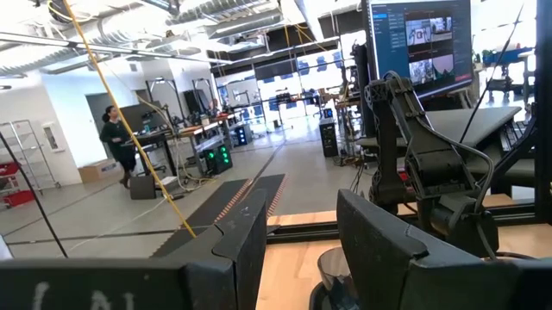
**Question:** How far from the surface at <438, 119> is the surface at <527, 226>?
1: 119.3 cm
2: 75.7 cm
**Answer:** 2

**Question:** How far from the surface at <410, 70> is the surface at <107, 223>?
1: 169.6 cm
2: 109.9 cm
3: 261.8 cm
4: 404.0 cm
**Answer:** 4

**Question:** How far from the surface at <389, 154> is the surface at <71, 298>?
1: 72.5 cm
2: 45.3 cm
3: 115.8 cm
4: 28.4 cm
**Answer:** 1

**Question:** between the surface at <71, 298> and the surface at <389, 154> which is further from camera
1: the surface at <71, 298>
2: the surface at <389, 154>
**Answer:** 2

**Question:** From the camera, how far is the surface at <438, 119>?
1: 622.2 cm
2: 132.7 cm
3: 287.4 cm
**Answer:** 2

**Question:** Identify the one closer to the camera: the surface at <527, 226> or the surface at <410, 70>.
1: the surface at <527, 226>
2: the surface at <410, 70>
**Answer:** 1

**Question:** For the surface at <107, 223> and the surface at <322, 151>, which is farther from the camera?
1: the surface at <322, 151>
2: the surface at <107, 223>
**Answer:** 1

